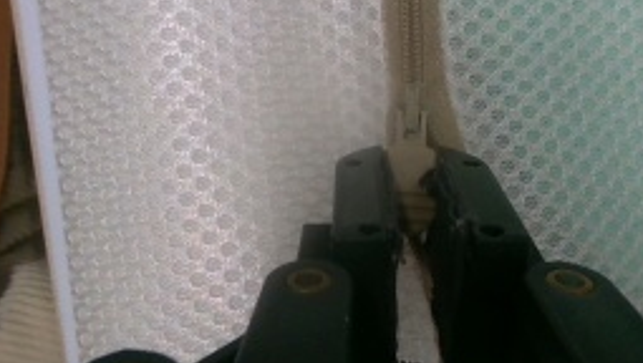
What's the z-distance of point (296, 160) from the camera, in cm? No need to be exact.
13 cm
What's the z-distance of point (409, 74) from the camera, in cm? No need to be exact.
10 cm
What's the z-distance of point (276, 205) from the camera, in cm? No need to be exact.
13 cm
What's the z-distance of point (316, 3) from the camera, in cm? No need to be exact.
13 cm
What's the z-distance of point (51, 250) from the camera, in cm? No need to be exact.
13 cm
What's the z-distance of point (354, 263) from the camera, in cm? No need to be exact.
8 cm
